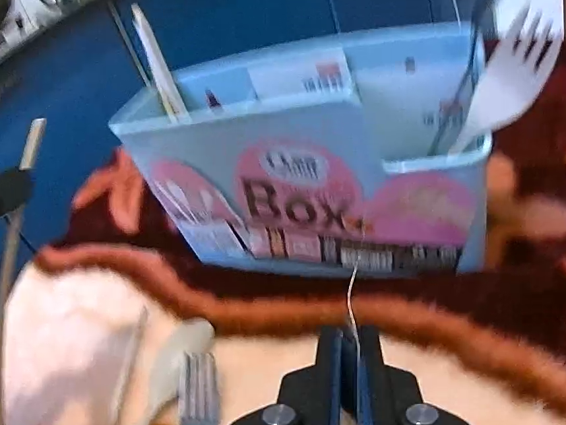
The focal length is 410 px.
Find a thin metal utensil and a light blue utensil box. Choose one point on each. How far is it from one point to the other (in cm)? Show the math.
Thin metal utensil: at (201, 405), depth ≈ 18.0 cm
Light blue utensil box: at (293, 167), depth ≈ 17.4 cm
Difference in the image plane ≈ 12.4 cm
Depth difference = 18.0 − 17.4 = 0.6 cm
Straight-line distance = √(difference in the image plane² + depth difference²) = √(12.4² + 0.6²) = 12.4 cm
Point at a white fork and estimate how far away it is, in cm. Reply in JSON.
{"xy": [520, 66], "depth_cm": 14.1}
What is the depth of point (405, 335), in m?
0.186
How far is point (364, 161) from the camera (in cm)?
16.5
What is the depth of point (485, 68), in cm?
15.8
